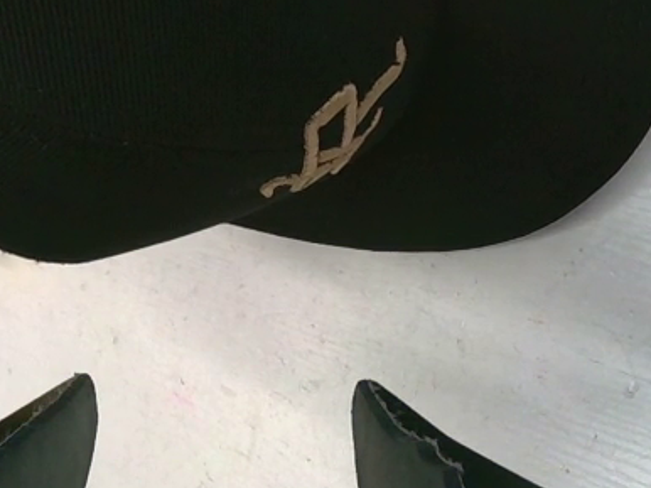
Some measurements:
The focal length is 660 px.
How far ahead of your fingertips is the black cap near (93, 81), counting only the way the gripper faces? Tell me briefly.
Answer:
Approximately 0.025m.
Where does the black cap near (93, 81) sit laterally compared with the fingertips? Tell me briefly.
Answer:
0.022m to the left, approximately.
